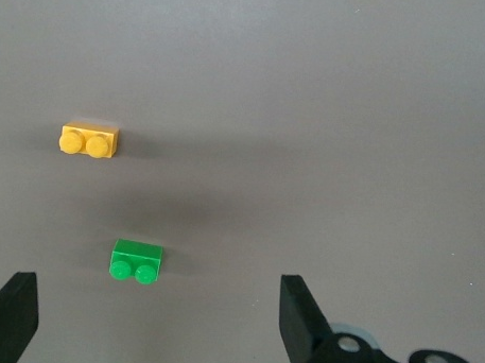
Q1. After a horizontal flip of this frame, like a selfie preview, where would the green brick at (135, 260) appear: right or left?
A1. right

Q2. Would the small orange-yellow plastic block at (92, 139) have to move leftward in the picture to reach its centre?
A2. no

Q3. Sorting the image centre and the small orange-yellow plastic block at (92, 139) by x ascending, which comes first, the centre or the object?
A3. the object

